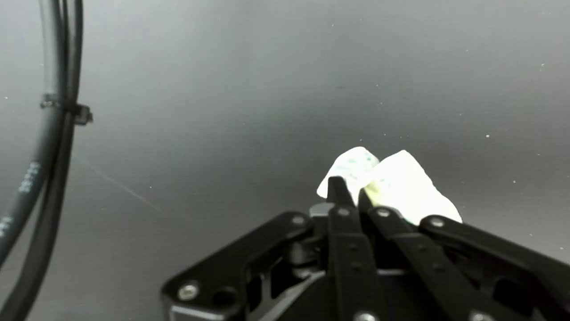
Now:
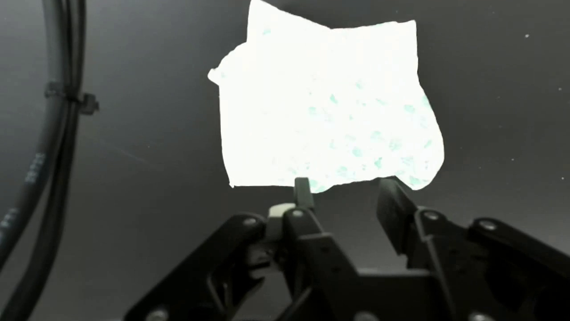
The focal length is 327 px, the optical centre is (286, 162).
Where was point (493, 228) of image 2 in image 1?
on the gripper
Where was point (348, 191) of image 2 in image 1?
hidden
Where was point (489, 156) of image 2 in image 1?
hidden
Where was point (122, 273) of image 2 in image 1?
[104, 301]
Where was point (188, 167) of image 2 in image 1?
[184, 209]
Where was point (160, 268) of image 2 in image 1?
[141, 299]
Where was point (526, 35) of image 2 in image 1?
[487, 135]
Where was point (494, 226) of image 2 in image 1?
on the gripper
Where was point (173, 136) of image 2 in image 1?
[174, 180]
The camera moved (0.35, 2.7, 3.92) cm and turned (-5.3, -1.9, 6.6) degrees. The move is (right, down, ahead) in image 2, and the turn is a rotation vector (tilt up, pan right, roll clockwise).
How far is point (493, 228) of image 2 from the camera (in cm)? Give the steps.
In image 1: it moves with the camera, so can't triangulate
Depth by eye ~ 11.6 cm
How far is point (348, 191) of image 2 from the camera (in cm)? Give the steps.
In image 1: hidden, so can't triangulate
Depth by eye ~ 35.1 cm
